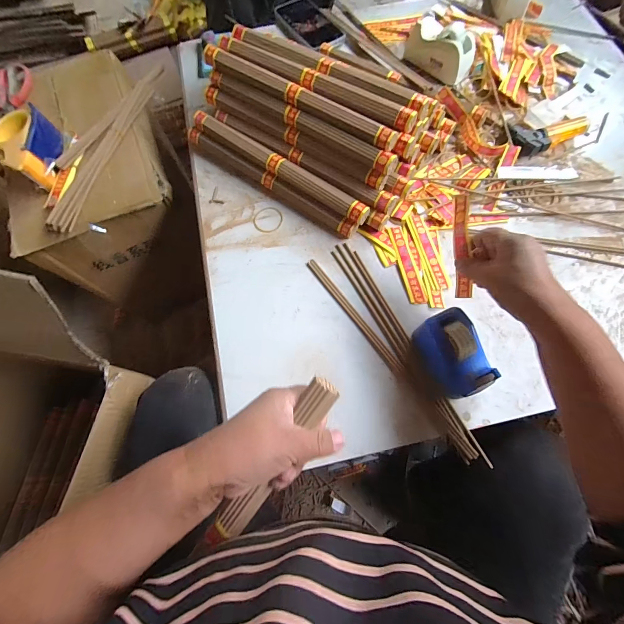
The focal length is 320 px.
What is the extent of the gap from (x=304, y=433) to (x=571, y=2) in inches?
37.87

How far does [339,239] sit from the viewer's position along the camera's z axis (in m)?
0.47

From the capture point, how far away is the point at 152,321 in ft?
2.65

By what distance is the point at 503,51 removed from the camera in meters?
0.56

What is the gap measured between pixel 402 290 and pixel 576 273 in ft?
0.79

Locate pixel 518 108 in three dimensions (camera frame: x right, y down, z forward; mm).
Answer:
(348, -343, 538)

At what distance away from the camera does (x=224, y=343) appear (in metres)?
0.43

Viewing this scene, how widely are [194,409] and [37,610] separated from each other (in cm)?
20.8

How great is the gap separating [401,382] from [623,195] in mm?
448

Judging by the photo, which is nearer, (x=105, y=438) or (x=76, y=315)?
(x=105, y=438)

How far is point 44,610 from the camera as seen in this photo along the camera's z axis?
19.9 centimetres

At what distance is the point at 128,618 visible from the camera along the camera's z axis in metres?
0.18

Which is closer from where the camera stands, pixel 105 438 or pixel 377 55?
pixel 105 438

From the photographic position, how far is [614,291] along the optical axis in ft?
1.41

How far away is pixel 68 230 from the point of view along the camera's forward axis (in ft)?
1.74

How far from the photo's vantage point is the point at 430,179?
19.46 inches

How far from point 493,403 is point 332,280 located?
0.26 m

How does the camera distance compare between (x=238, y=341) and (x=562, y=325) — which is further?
(x=238, y=341)

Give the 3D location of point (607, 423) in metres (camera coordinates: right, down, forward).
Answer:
(0.228, 0.086, 0.247)

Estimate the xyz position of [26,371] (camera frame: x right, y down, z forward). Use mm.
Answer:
(-574, 120, 642)

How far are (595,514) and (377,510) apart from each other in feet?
1.79

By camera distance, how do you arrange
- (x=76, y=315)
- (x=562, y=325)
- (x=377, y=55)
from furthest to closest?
1. (x=76, y=315)
2. (x=377, y=55)
3. (x=562, y=325)

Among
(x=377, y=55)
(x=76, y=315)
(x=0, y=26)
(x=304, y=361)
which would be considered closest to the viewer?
(x=304, y=361)
